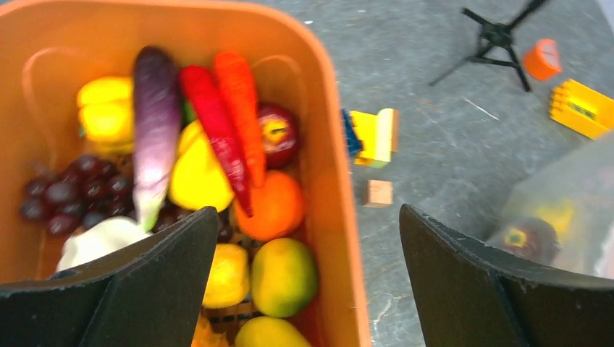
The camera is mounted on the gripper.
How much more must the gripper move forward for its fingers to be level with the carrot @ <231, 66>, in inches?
Something like 7.6 in.
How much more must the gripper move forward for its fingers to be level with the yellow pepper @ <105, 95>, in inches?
Something like 6.9 in.
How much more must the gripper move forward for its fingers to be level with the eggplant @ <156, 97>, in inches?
Something like 5.9 in.
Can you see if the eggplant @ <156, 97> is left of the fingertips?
yes
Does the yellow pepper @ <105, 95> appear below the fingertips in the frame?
No.
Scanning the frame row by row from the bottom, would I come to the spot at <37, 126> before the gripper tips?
No.
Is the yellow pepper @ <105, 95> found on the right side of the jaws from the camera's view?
no
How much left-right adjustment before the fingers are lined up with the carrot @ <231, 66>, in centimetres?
My estimate is 7.5 cm to the left.
